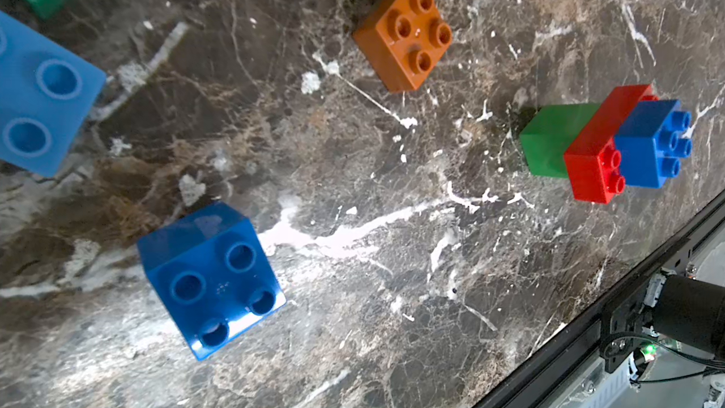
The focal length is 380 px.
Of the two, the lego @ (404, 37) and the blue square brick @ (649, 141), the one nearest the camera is the lego.
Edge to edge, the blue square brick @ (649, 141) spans 40 millimetres.
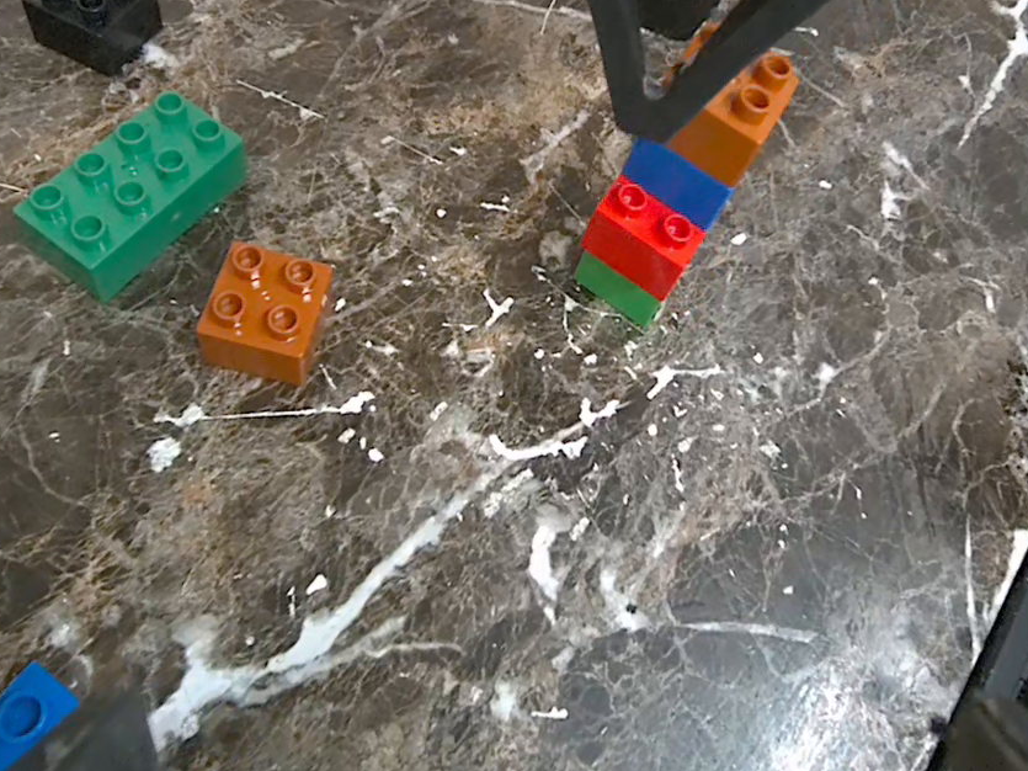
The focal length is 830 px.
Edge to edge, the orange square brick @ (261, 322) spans 33 millimetres.
